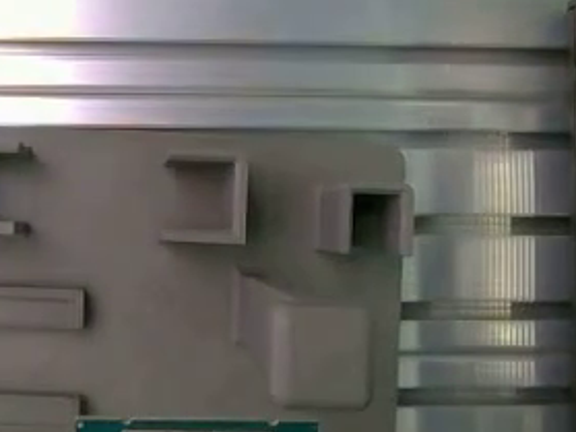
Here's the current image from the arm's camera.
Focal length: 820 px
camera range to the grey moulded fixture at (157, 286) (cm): 37
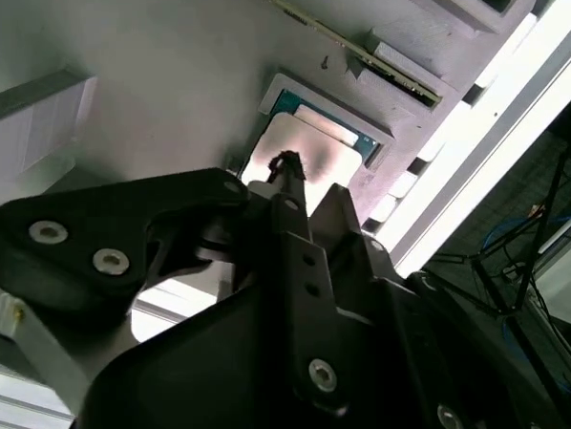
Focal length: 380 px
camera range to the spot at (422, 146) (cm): 17
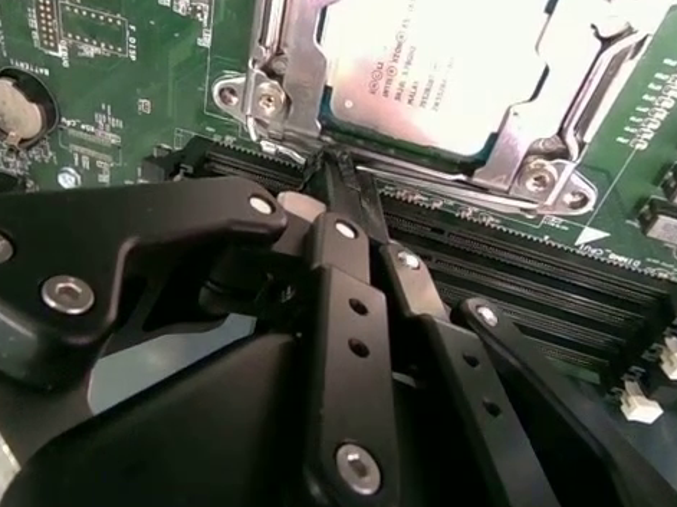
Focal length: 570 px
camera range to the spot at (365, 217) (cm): 14
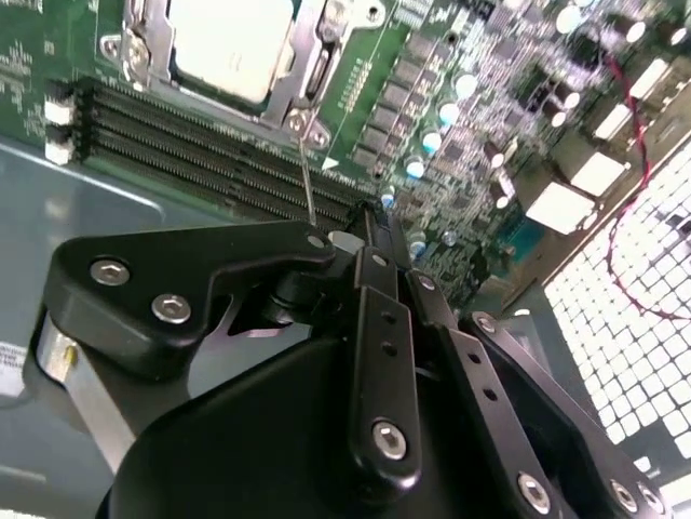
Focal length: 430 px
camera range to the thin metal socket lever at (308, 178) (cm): 21
